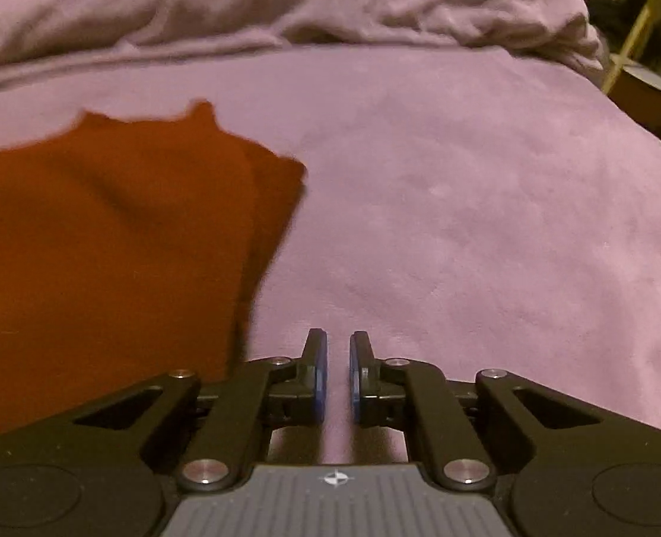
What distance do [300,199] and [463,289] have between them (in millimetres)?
106

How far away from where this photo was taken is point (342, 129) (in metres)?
0.314

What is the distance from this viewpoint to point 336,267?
0.705ft

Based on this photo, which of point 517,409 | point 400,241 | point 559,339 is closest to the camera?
point 517,409

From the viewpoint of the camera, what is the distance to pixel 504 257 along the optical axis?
226mm

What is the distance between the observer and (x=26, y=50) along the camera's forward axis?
16.00 inches

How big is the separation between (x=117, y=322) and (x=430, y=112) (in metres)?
0.291

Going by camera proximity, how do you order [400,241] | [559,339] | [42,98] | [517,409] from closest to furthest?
1. [517,409]
2. [559,339]
3. [400,241]
4. [42,98]

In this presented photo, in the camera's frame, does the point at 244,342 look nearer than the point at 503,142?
Yes

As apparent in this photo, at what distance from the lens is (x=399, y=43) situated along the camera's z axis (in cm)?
47.8

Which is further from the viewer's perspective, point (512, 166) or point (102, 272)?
point (512, 166)

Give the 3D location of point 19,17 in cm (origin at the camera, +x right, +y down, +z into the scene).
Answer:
(-39.4, -30.5, 38.4)

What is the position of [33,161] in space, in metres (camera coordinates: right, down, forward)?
(-0.208, -0.070, 0.251)

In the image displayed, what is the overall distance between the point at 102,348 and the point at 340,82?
0.318m

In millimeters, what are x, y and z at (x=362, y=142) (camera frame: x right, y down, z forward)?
(22, -89, 302)

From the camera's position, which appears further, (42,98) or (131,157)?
(42,98)

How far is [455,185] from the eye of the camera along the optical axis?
272mm

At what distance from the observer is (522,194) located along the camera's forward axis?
0.270m

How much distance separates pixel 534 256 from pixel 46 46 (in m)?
0.565

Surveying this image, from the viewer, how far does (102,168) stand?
0.239 metres

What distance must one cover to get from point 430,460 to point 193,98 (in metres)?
0.368

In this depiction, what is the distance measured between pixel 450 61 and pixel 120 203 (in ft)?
1.273

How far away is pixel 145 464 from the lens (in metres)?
0.057
